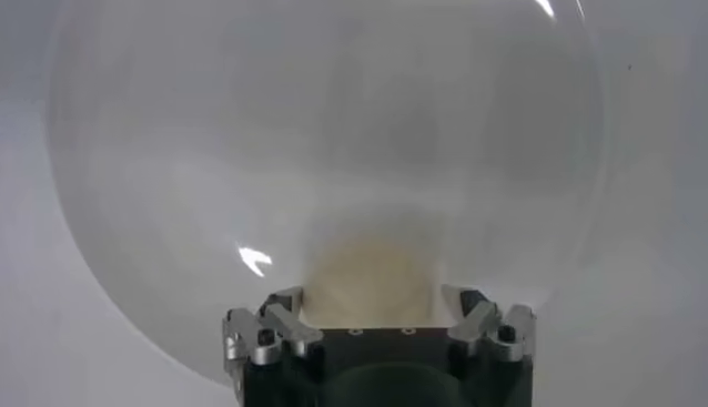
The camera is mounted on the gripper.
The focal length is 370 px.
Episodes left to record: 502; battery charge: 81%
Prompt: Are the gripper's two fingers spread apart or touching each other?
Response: Spread apart

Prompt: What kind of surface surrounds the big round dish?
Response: It is surrounded by a plain, smooth, whitish-grey surface.

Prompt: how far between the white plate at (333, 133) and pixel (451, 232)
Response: approx. 9.8 cm

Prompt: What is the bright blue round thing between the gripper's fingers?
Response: The round thing between the fingers is pale beige or cream, not bright blue, and it's too blurry to say what it is.

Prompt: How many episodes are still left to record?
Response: There are 502 episodes left to record.

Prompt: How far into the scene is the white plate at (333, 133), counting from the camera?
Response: approx. 22.5 cm

